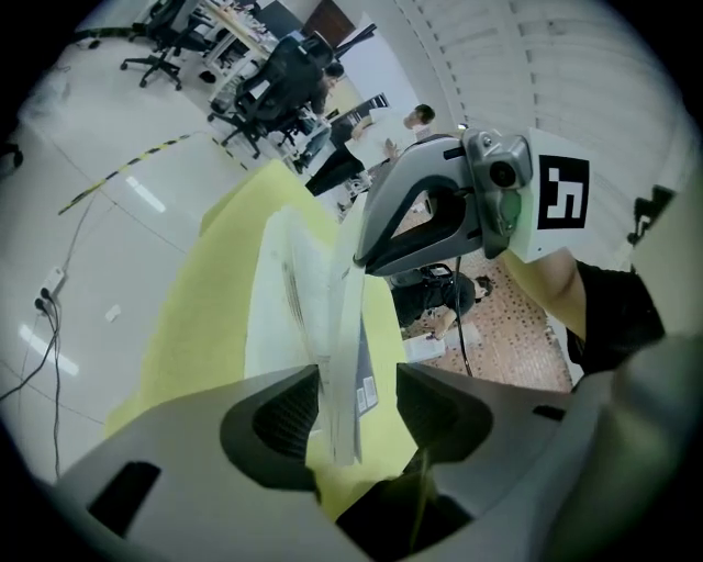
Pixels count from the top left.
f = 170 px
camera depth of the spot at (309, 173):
233 centimetres
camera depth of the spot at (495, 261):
217 centimetres
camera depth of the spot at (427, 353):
195 centimetres
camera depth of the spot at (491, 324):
185 centimetres
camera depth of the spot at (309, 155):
178 centimetres
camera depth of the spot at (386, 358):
39 centimetres
